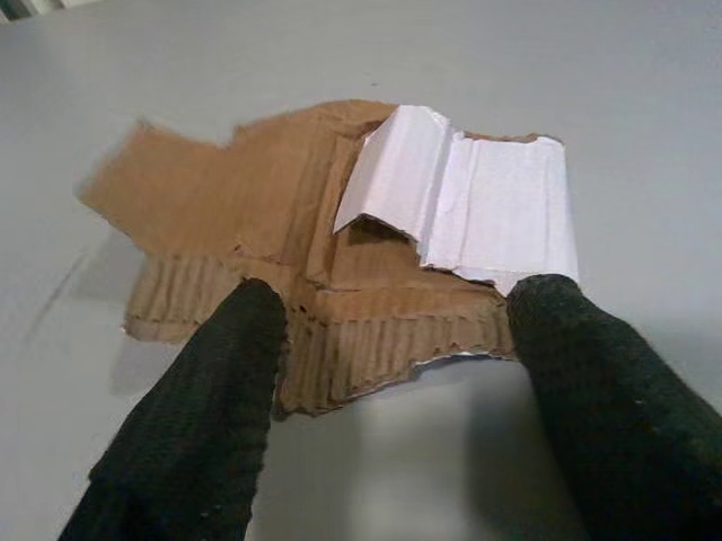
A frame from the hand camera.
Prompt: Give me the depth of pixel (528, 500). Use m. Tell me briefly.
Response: About 0.08 metres.

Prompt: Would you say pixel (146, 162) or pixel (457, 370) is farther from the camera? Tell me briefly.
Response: Looks like pixel (146, 162).

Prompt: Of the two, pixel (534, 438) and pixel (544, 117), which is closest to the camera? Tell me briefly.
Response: Looks like pixel (534, 438).

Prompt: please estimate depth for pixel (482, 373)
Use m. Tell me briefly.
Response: Approximately 0.10 metres.

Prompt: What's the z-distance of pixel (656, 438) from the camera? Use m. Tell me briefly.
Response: Roughly 0.06 metres.

